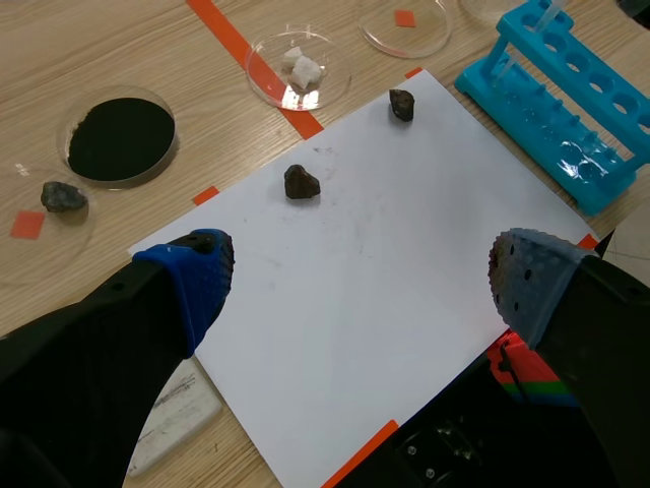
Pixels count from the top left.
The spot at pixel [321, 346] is 0.0 inches above the work surface.
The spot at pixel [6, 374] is 8.5 inches above the work surface.
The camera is 10.9 inches above the work surface.
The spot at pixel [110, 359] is 7.7 inches above the work surface.
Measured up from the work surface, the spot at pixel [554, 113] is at 0.6 inches.
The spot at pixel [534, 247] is 7.4 inches above the work surface.
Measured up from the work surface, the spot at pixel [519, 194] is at 0.0 inches.
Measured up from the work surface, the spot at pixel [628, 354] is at 8.1 inches.
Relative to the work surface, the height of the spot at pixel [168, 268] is 7.3 inches.
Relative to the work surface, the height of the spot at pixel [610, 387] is 7.8 inches.
